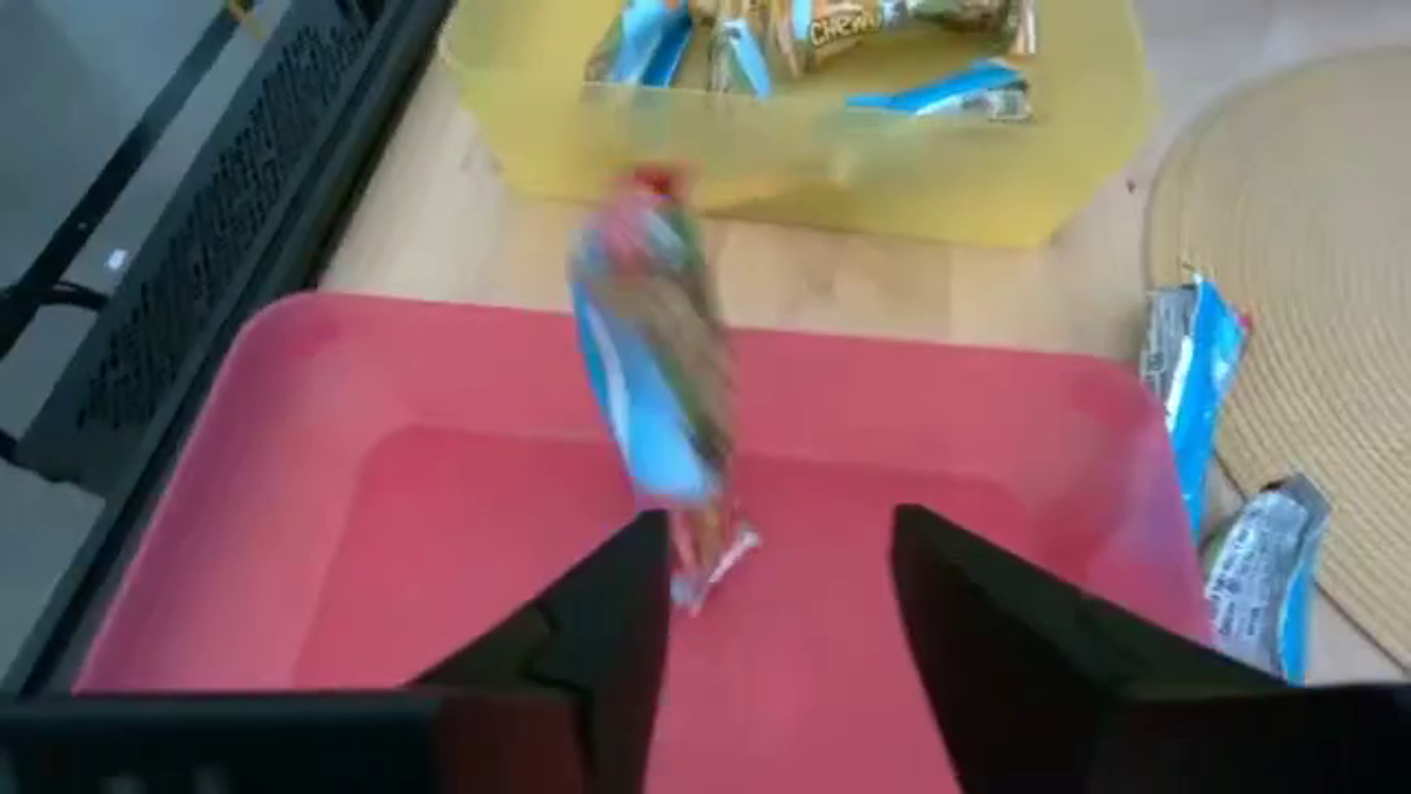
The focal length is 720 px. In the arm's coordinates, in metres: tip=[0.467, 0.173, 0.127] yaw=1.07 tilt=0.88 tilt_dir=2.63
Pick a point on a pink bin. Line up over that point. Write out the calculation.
Pink bin: pixel (400, 486)
Where the gripper would land: (741, 682)
Error right in the image ~ -0.121 m
Error up in the image ~ 0.064 m
Image right, in the arm's axes = (cos(yaw), sin(yaw)) = (cos(1.07), sin(1.07)) = (0.480, 0.877)
Image up, in the arm's axes = (-sin(yaw), cos(yaw)) = (-0.877, 0.480)
Move = error right * image right + error up * image up = -0.121 * (0.480, 0.877) + 0.064 * (-0.877, 0.480) = (-0.114, -0.075) m
New position = tip + move = (0.467, 0.173) + (-0.114, -0.075) = (0.353, 0.098) m
Distance to move = sqrt((-0.114)**2 + (-0.075)**2) = 0.136 m
Lined up before the move (within 0.02 m)? 0.136 >= 0.02, so no
